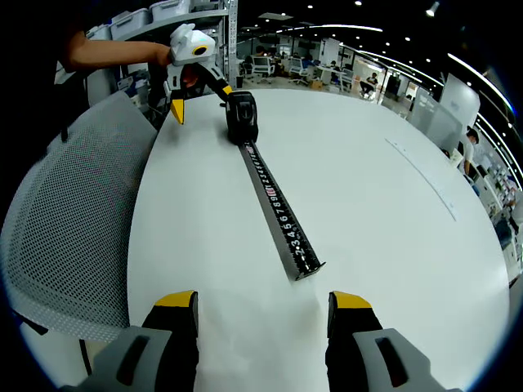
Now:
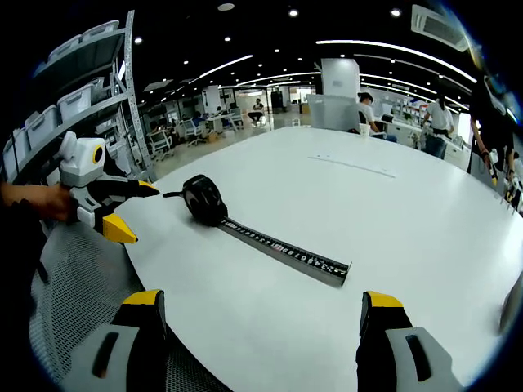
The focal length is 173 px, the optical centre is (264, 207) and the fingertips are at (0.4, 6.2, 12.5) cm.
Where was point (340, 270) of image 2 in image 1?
[307, 262]
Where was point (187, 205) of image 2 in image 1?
[226, 116]
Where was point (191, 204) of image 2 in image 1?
[227, 115]
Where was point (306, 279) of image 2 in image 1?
[270, 244]
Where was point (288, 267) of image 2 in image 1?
[265, 219]
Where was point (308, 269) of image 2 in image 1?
[279, 235]
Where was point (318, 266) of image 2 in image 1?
[289, 238]
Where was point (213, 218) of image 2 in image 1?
[240, 136]
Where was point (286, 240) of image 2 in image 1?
[285, 191]
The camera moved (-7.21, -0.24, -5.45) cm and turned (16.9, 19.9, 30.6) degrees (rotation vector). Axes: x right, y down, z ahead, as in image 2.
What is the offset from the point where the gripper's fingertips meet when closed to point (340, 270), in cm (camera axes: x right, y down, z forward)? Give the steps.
Same point in image 1: (307, 262)
Lens distortion: too large to triangulate
Depth by eye: about 18.9 cm
Right of the camera: about 9.4 cm
Down from the camera: about 7.8 cm
From the fingertips = (right, down, depth) - fingertips = (9.4, 7.8, 18.9) - (0.4, 6.2, 12.5) = (9.0, 1.6, 6.4) cm
Would closing now pinch that exact spot? no
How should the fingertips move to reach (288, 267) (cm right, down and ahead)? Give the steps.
Same point in image 1: (265, 219)
Lens distortion: small
Corrected for the turn = (265, 219) rotated by (-16.9, -19.9, -30.6) degrees = (225, 288)
Parallax in x = 225 - 288 = -63 px
Pixels from centre = 225 - 264 = -39 px
Depth = (focal length * move right - pixels from centre * move ahead) / parallax = (173 * (-7.21) - (-39) * (-5.45)) / (-63) = (-1247.33 - 212.55) / (-63) = -1459.88 / (-63) = 23.2 cm
Right of the camera: about 3.4 cm
Down from the camera: about 8.4 cm
From the fingertips = (right, down, depth) - fingertips = (3.4, 8.4, 23.2) - (0.4, 6.2, 12.5) = (3.0, 2.2, 10.7) cm
Would closing now pinch that exact spot? no
